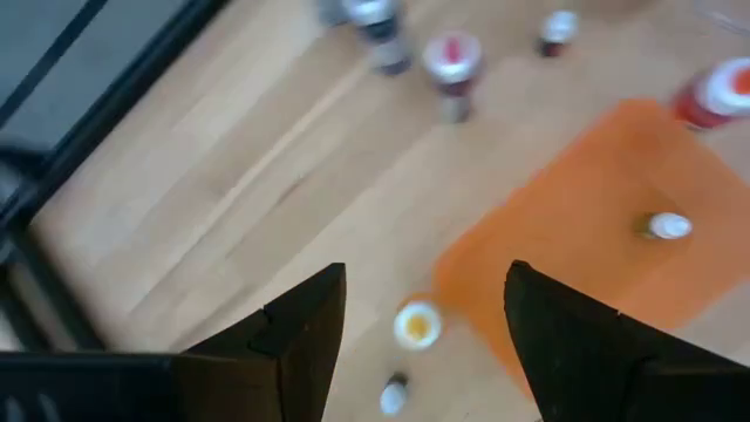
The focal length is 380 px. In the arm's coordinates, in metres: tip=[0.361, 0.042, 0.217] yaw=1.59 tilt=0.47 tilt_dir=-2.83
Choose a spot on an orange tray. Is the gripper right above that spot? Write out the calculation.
Orange tray: pixel (636, 169)
Spot straight below the gripper: (429, 263)
Gap right in the image ≈ 0.166 m
Gap up in the image ≈ 0.074 m
Image right, in the arm's axes = (cos(yaw), sin(yaw)) = (cos(1.59), sin(1.59)) = (-0.019, 1.000)
Image up, in the arm's axes = (-sin(yaw), cos(yaw)) = (-1.000, -0.019)
Move = gap right × image right + gap up × image up = 0.166 × (-0.019, 1.000) + 0.074 × (-1.000, -0.019) = (-0.077, 0.165) m
Goal = tip + move = (0.361, 0.042) + (-0.077, 0.165) = (0.284, 0.207) m
Distance to move = √((-0.077)² + 0.165²) = 0.182 m
Lined up (within 0.02 m)? 0.182 ≥ 0.02, so no
